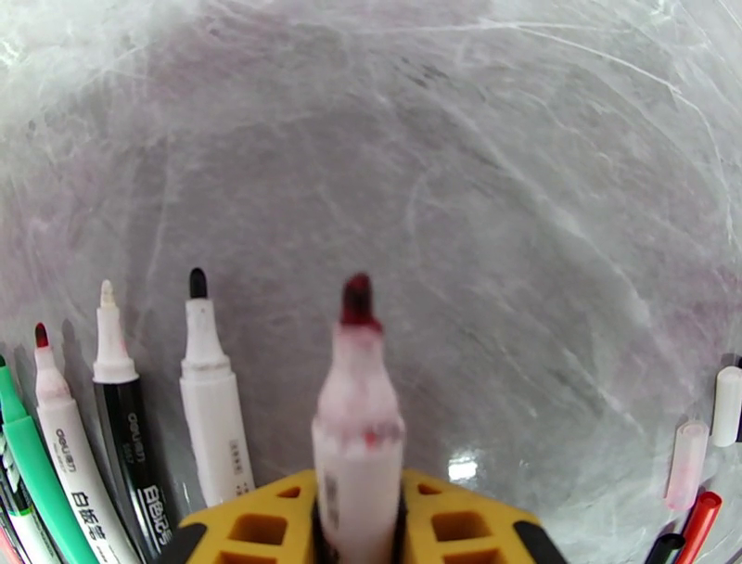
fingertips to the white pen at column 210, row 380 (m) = 0.048
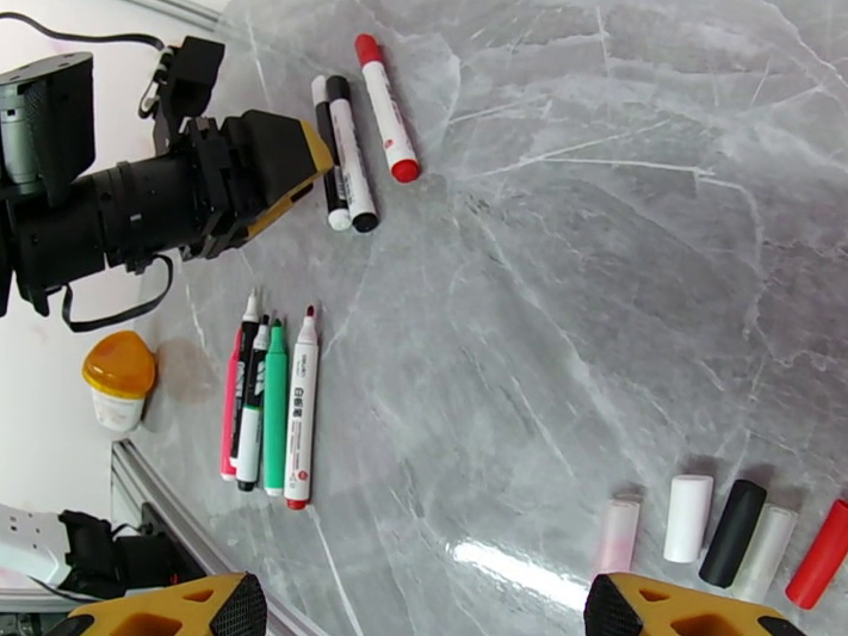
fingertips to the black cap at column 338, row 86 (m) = 0.349
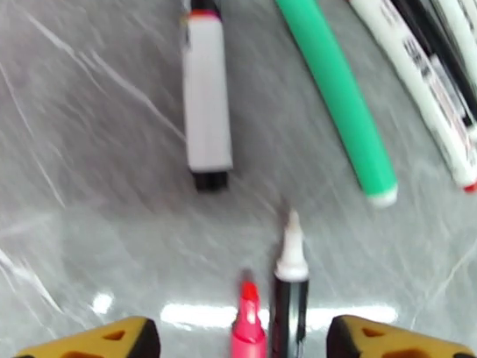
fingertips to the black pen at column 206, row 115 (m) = 0.076
